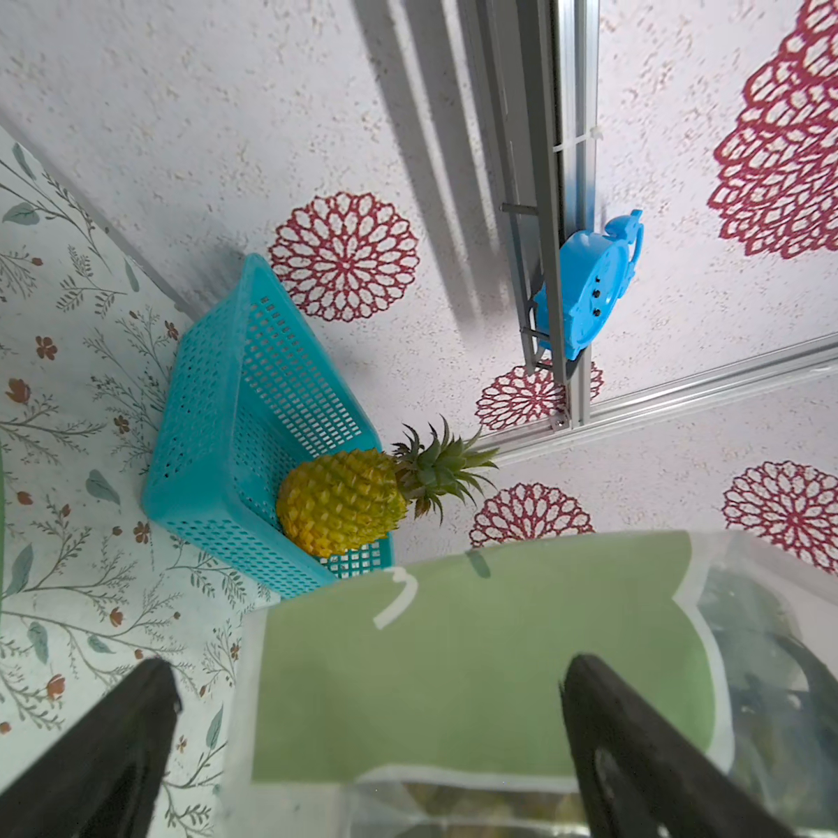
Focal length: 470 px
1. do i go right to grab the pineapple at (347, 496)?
No.
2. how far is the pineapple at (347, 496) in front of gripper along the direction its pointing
Approx. 0.372m.
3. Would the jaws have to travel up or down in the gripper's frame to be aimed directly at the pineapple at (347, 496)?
Down.
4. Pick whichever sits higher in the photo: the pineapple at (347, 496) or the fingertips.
The pineapple at (347, 496).
